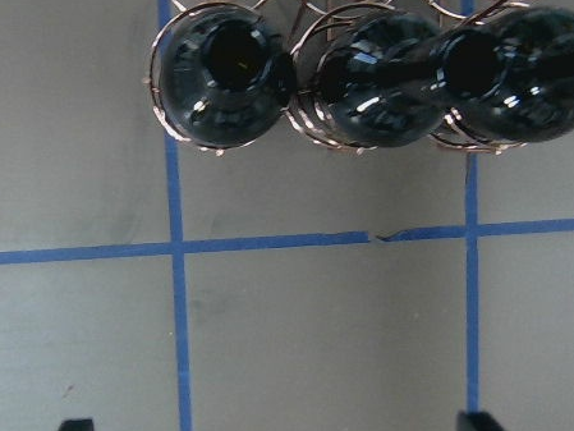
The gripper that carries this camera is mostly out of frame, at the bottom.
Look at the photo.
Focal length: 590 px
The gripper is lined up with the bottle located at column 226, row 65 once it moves 1.3 cm to the left and 11.6 cm up.
